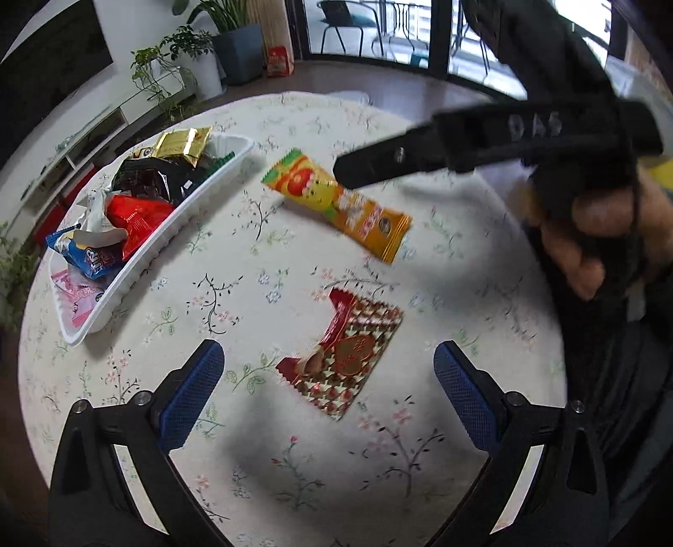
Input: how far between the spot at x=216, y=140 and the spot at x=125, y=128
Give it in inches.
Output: 69.9 in
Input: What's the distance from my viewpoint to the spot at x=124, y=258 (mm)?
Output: 178 mm
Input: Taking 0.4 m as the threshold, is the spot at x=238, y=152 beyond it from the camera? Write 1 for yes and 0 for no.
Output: 0
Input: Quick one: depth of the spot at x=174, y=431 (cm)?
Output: 6.1 cm
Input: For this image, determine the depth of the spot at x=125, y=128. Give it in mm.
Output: 1185 mm
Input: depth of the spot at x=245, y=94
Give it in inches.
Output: 61.3 in
